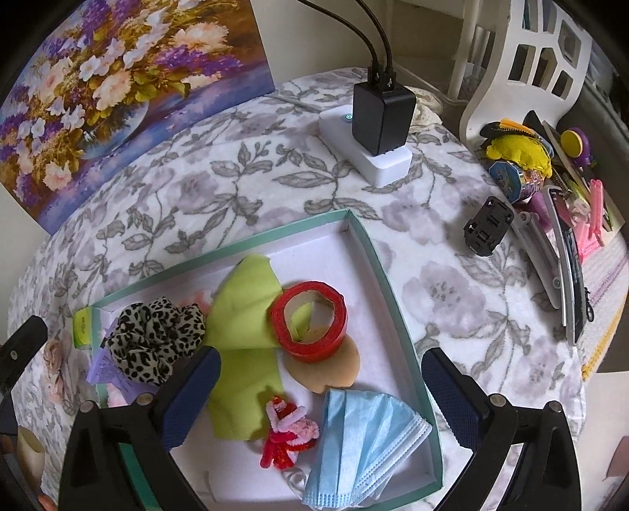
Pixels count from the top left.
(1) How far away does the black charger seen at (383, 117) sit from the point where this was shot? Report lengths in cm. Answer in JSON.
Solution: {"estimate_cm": 15.6}
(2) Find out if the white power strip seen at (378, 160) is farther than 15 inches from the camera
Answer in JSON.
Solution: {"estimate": false}
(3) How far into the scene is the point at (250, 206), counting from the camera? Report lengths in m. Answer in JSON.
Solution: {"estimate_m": 0.229}
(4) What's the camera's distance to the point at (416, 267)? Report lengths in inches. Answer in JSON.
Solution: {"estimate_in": 7.7}
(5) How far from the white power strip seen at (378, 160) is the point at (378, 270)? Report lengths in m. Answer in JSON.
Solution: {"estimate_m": 0.110}
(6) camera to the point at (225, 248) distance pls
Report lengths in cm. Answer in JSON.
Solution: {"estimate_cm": 18.4}
